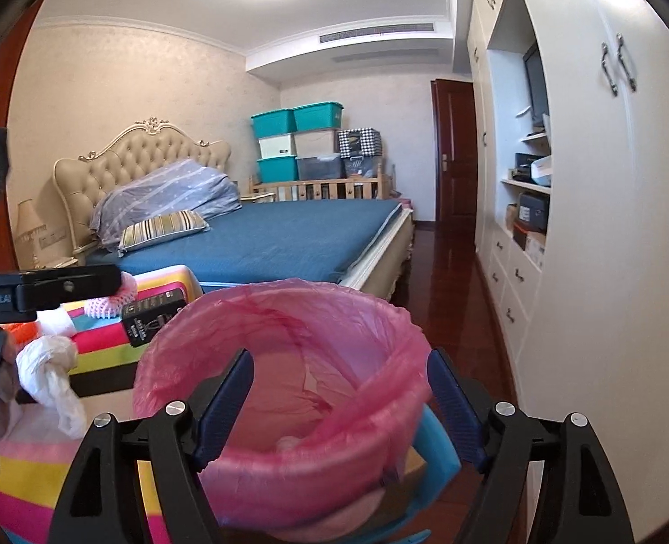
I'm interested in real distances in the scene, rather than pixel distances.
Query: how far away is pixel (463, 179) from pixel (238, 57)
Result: 347 cm
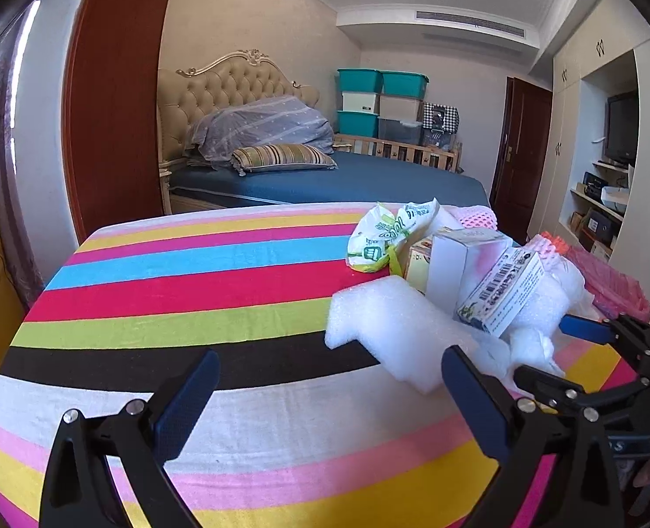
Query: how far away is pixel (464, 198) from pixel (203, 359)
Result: 144 cm
